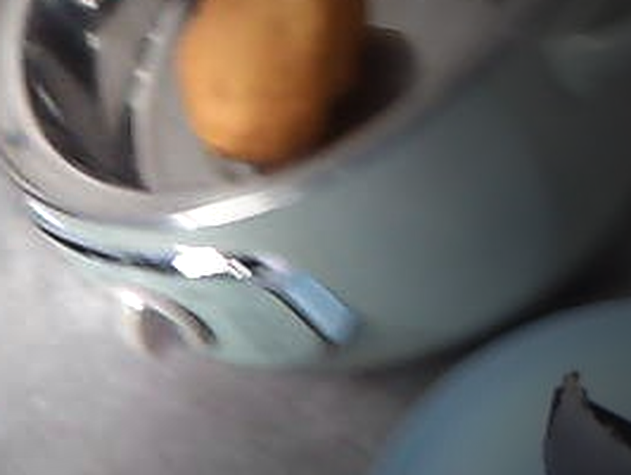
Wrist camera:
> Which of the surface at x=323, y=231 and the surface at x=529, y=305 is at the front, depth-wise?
the surface at x=323, y=231
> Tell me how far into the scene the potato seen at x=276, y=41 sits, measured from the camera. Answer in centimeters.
roughly 37.7 centimeters
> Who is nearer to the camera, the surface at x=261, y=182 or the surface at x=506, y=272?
the surface at x=261, y=182
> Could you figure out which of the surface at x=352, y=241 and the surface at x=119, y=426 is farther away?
the surface at x=119, y=426
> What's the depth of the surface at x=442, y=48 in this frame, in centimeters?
roughly 45.8 centimeters
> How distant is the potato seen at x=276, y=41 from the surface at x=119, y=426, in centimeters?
roughly 18.5 centimeters
